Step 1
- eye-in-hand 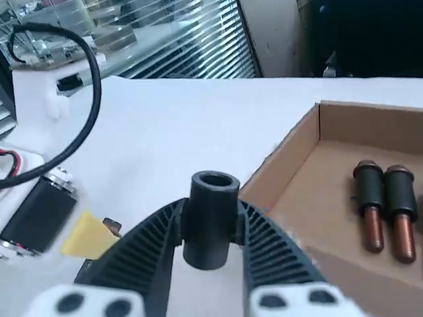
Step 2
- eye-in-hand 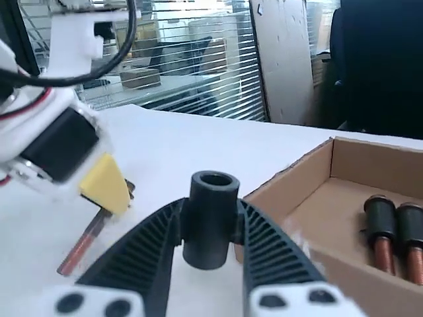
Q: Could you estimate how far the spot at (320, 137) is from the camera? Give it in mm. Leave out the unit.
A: 396
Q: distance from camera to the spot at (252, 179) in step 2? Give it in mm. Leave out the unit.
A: 312
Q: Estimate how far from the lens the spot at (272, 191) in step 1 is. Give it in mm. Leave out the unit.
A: 250
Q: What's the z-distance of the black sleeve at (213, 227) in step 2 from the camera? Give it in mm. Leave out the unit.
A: 113
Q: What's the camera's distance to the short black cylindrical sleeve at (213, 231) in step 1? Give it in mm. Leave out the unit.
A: 114
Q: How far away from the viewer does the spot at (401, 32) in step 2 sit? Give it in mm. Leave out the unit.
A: 532
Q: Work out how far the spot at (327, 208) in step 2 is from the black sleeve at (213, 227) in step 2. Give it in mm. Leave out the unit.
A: 164
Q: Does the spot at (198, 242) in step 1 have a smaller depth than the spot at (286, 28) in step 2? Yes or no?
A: yes
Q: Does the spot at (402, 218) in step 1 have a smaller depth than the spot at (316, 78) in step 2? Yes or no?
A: yes
